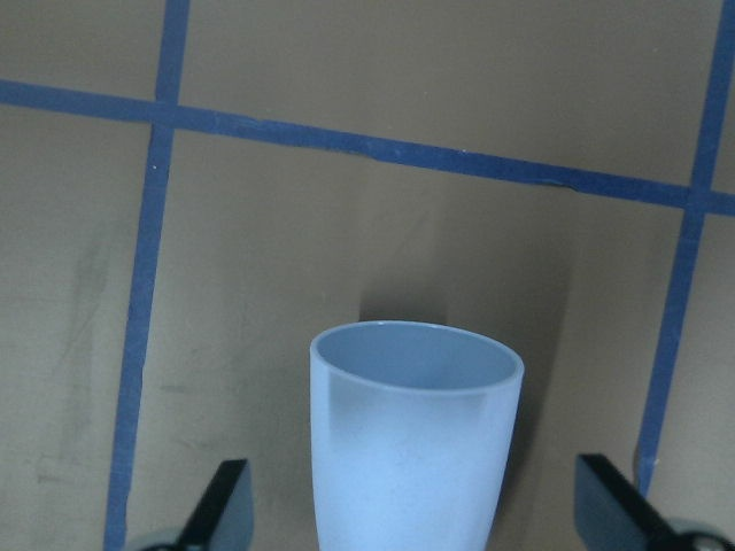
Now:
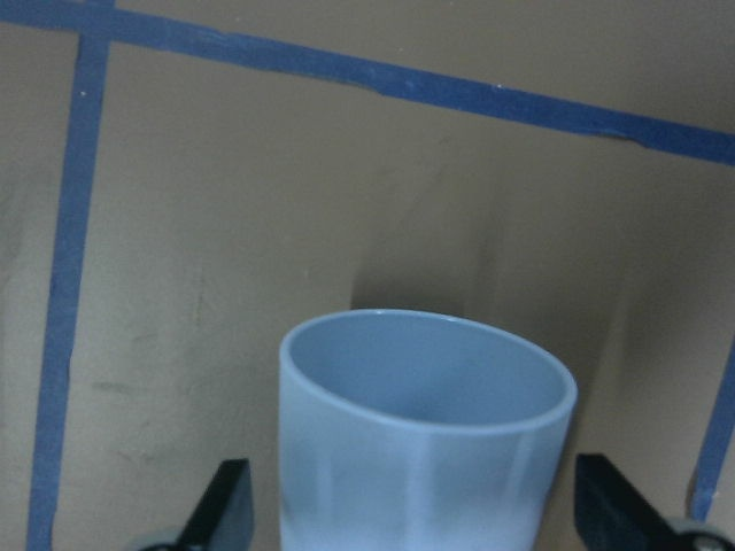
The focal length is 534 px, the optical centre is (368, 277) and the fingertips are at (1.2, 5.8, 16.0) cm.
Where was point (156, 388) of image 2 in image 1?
[210, 388]
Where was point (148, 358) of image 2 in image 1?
[203, 365]
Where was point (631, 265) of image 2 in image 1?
[572, 280]
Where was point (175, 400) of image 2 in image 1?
[224, 397]
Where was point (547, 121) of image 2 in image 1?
[501, 175]
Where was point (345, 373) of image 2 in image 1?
[359, 366]
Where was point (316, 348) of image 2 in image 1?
[336, 349]
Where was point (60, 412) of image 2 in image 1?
[134, 410]
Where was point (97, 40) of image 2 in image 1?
[164, 128]
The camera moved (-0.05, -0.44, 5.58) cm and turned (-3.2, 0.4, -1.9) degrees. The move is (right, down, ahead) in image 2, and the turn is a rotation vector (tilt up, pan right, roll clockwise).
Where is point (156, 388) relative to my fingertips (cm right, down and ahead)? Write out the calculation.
Same point in image 1: (210, 388)
Lens distortion: small
Corrected for the turn = (210, 388) rotated by (3.2, -0.4, 1.9) degrees = (204, 352)
Disparity in x = 204 − 156 = 48 px
Pixels from centre = 204 − 368 = -164 px
Depth = (focal length × move right − pixels from centre × move ahead) ÷ disparity = (534 × (-0.05) − (-164) × 5.58) ÷ 48 = (-26.7 − (-915.12)) ÷ 48 = 888.42 ÷ 48 = 18.5 cm
Right of the camera = (x − centre x) × depth ÷ focal length = (156 − 368) × 18.5 ÷ 534 = -7.3 cm
Down from the camera = (y − centre y) × depth ÷ focal length = (388 − 277) × 18.5 ÷ 534 = 3.8 cm
Offset = (right, down, depth) − fingertips = (-7.3, 3.8, 18.5) − (1.2, 5.8, 16.0) = (-8.5, -2.0, 2.5) cm
If I closed now, would that point be between the fingertips? no
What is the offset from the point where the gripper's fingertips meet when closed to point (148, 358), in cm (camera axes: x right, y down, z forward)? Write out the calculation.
Same point in image 1: (203, 365)
Lens distortion: small
Corrected for the turn = (203, 365) rotated by (3.2, -0.4, 1.9) degrees = (198, 329)
Disparity in x = 198 − 148 = 50 px
Pixels from centre = 198 − 368 = -170 px
Depth = (focal length × move right − pixels from centre × move ahead) ÷ disparity = (534 × (-0.05) − (-170) × 5.58) ÷ 50 = (-26.7 − (-948.6)) ÷ 50 = 921.9 ÷ 50 = 18.4 cm
Right of the camera = (x − centre x) × depth ÷ focal length = (148 − 368) × 18.4 ÷ 534 = -7.6 cm
Down from the camera = (y − centre y) × depth ÷ focal length = (358 − 277) × 18.4 ÷ 534 = 2.8 cm
Offset = (right, down, depth) − fingertips = (-7.6, 2.8, 18.4) − (1.2, 5.8, 16.0) = (-8.8, -3.0, 2.4) cm
If I closed now, would that point be between the fingertips? no
